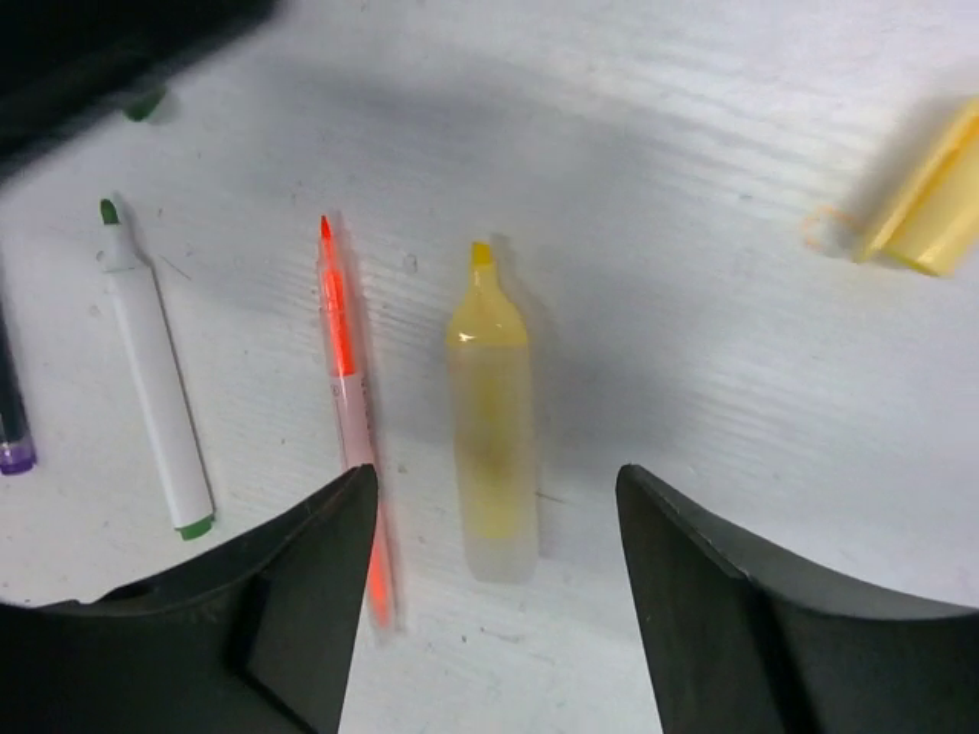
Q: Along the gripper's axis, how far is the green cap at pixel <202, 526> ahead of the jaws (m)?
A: 0.010 meters
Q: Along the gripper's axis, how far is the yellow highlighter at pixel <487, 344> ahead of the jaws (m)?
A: 0.031 meters
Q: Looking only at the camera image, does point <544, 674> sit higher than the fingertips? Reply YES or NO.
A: NO
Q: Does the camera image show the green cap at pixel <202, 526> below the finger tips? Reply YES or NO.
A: YES
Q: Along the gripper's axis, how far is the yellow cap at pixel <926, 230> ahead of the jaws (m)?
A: 0.034 meters
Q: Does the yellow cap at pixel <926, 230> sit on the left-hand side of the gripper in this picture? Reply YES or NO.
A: NO
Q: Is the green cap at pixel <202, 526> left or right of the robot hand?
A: left
